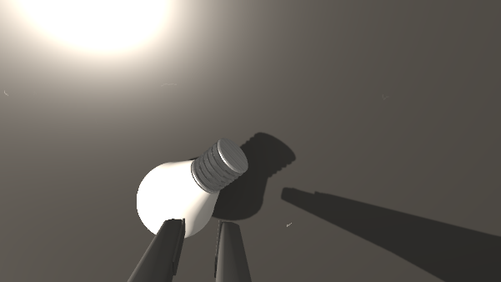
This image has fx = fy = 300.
Does the extended centerline of the gripper come within 2 inches of the surface at (337,18)? Answer yes or no.
no

Does the extended centerline of the gripper come within 1 inch of the surface at (212,262)? Answer yes or no.
no

What lateral correction lines the TCP up with the surface at (29,244)? Use inches. Round it. Answer in a sentence.
It's 5 inches to the left.

The bulb: nearer than 2 inches to the end effector's fingertips? Answer yes or no.
yes

